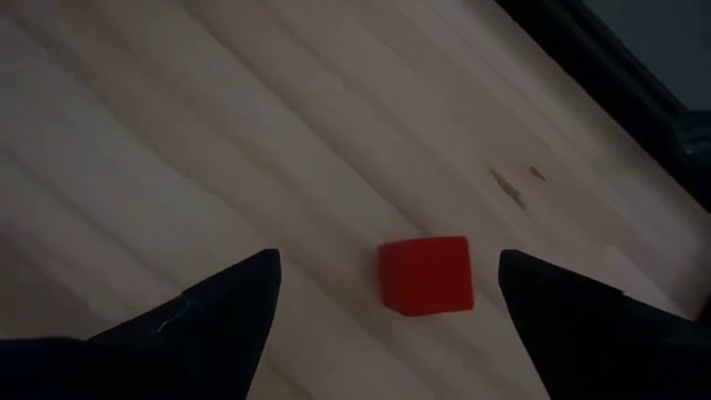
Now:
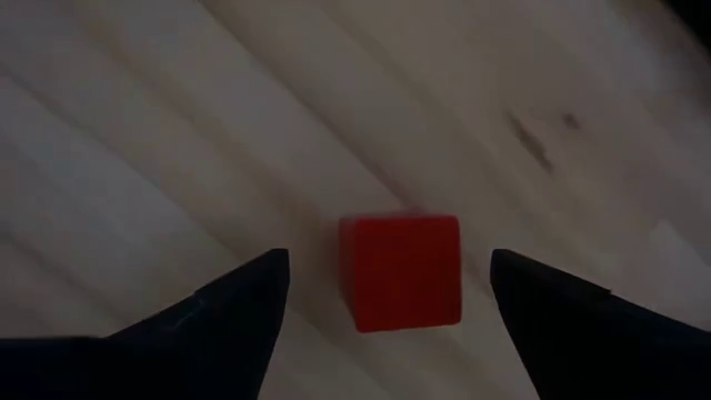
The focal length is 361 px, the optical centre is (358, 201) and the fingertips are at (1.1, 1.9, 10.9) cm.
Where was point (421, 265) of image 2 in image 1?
[446, 267]
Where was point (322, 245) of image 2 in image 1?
[365, 263]
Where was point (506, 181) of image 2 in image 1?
[493, 215]
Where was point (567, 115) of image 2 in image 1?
[531, 168]
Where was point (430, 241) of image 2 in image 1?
[448, 254]
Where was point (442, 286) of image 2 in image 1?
[459, 282]
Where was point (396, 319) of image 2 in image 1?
[429, 305]
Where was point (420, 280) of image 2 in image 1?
[445, 278]
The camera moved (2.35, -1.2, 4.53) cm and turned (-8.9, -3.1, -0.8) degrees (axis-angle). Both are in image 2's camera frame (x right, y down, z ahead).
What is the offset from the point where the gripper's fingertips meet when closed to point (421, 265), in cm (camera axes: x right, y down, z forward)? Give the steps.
Match in image 1: (446, 267)
Lens distortion: small
Corrected for the turn = (446, 267) rotated by (8.9, 3.1, 0.8) degrees = (465, 212)
Disparity in y = 212 - 265 = -53 px
Pixels from centre = 212 - 201 = 11 px
Depth = (focal length * move down - pixels from centre * move ahead) / disparity = (361 * (-1.2) - 11 * 4.53) / (-53) = (-433.2 - 49.83) / (-53) = -483.03 / (-53) = 9.1 cm
Right of the camera = (x - centre x) * depth / focal length = (421 - 358) * 9.1 / 361 = 1.6 cm
Down from the camera = (y - centre y) * depth / focal length = (265 - 201) * 9.1 / 361 = 1.6 cm
From the fingertips = (right, down, depth) - fingertips = (1.6, 1.6, 9.1) - (1.1, 1.9, 10.9) = (0.5, -0.3, -1.8) cm
Is that point where the fingertips would close? yes
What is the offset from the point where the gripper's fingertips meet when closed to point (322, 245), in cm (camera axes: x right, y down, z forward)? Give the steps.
Match in image 1: (365, 263)
Lens distortion: small
Corrected for the turn = (365, 263) rotated by (8.9, 3.1, 0.8) degrees = (384, 207)
Disparity in x = 384 - 322 = 62 px
Pixels from centre = 384 - 358 = 26 px
Depth = (focal length * move right - pixels from centre * move ahead) / disparity = (361 * 2.35 - 26 * 4.53) / 62 = (848.35 - 117.78) / 62 = 730.57 / 62 = 11.8 cm
Right of the camera = (x - centre x) * depth / focal length = (322 - 358) * 11.8 / 361 = -1.2 cm
Down from the camera = (y - centre y) * depth / focal length = (245 - 201) * 11.8 / 361 = 1.4 cm
From the fingertips = (right, down, depth) - fingertips = (-1.2, 1.4, 11.8) - (1.1, 1.9, 10.9) = (-2.3, -0.5, 0.9) cm
Is that point where the fingertips would close? maybe
